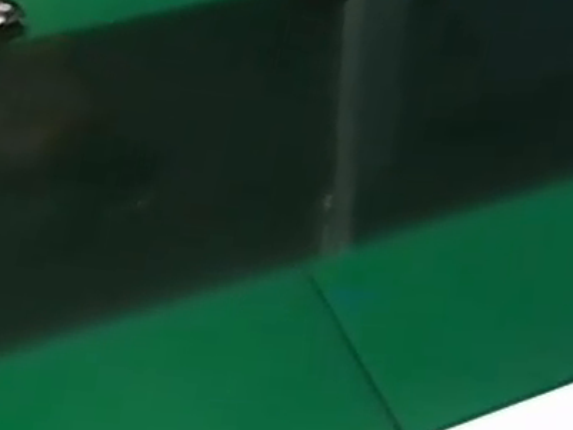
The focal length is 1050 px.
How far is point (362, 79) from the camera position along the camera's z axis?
32.57 inches

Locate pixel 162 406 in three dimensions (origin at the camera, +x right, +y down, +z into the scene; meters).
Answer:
(-0.046, 0.071, 0.401)

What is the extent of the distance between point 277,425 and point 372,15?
1.467 feet

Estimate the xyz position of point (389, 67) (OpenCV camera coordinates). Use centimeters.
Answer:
(8.1, -11.6, 82.1)

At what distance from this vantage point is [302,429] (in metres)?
0.399

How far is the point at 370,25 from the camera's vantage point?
2.585 ft

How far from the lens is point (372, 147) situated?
0.870m

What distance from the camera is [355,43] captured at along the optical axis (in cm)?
80.2

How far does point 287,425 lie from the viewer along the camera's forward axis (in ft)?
1.309

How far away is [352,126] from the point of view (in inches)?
33.80

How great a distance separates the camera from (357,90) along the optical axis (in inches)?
32.89

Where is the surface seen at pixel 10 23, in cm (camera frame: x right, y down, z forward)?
(-14.9, -10.4, 56.7)

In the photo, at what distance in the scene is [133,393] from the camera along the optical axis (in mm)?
403
